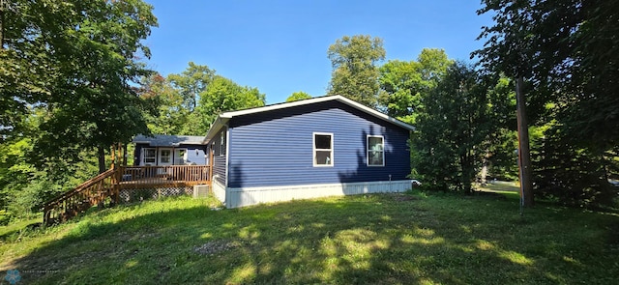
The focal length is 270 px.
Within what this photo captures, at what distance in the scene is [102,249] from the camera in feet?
17.4

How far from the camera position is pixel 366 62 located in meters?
28.1

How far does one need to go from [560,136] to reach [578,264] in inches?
182

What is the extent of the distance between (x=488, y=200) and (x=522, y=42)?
522 cm

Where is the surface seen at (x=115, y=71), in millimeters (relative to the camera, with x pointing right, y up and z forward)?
(-7441, 2746, 10453)

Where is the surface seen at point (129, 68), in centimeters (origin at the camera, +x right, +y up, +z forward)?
(-802, 331, 1212)

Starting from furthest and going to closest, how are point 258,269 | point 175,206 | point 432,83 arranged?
1. point 432,83
2. point 175,206
3. point 258,269

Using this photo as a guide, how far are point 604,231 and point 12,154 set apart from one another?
70.5ft

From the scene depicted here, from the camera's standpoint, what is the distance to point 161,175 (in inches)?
526

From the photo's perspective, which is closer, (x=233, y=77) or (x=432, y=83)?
(x=432, y=83)

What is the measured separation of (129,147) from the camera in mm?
24484

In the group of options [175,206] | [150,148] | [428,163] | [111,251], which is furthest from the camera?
[150,148]

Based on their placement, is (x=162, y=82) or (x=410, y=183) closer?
(x=410, y=183)

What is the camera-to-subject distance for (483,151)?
10.8 m

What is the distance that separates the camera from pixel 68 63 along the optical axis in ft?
24.9

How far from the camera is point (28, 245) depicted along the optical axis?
6.02m

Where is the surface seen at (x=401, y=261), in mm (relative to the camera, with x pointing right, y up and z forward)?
(1289, -1660, 3801)

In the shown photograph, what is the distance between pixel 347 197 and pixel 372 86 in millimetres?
19841

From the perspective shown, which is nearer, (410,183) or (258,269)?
(258,269)

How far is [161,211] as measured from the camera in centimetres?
859

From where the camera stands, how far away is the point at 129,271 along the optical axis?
3.95 m

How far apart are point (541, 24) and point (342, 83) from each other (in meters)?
22.7

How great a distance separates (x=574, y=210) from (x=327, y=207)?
6.71m
